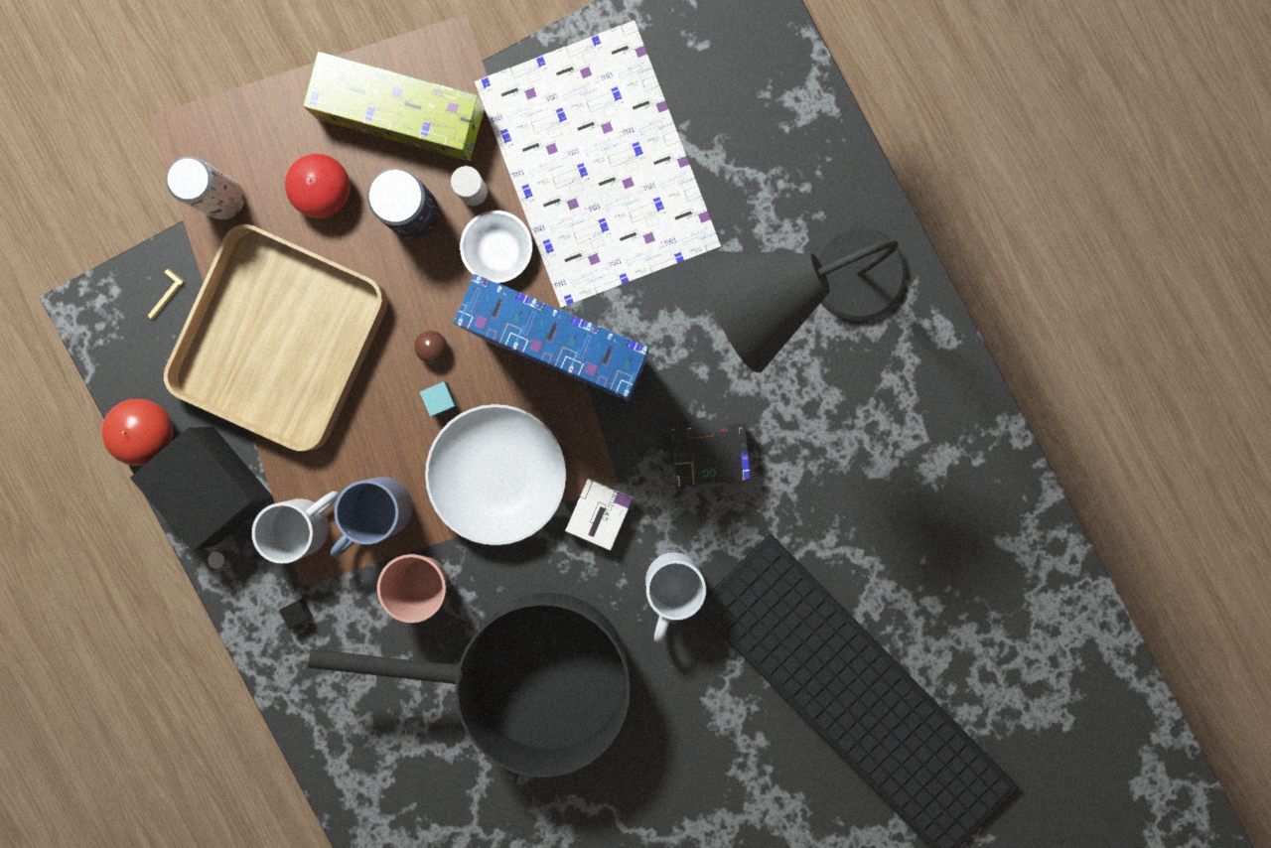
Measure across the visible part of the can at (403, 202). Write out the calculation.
Physical size ≈ 6.2 cm
Edges: (384, 222), (423, 184)
Size in the image = √((423 − 384)² + (222 − 184)²) = 54 px
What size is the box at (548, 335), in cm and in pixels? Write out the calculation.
Physical size ≈ 19.8 cm
Edges: (463, 299), (640, 375)
Size in the image = √((640 − 463)² + (375 − 299)²) = 193 px
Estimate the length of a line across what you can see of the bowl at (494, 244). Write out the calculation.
Physical size ≈ 8.7 cm
Edges: (463, 232), (530, 258)
Size in the image = √((530 − 463)² + (258 − 232)²) = 72 px
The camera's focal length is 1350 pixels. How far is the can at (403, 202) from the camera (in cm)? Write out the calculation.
Depth = focal length × physical size ÷ size in the image = 1350 × 6.2 ÷ 54 = 155.0 cm
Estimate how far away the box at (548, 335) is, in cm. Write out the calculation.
Depth = focal length × physical size ÷ size in the image = 1350 × 19.8 ÷ 193 = 138.5 cm
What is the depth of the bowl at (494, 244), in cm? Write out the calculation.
Depth = focal length × physical size ÷ size in the image = 1350 × 8.7 ÷ 72 = 163.1 cm
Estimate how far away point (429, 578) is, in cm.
165.5
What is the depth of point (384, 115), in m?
1.588
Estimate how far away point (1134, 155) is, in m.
2.298
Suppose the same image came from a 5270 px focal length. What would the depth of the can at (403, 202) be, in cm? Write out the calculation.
Depth = focal length × physical size ÷ size in the image = 5270 × 6.2 ÷ 54 = 605.1 cm
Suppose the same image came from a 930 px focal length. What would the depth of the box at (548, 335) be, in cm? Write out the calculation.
Depth = focal length × physical size ÷ size in the image = 930 × 19.8 ÷ 193 = 95.4 cm
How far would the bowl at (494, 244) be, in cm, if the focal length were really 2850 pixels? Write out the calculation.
Depth = focal length × physical size ÷ size in the image = 2850 × 8.7 ÷ 72 = 344.4 cm
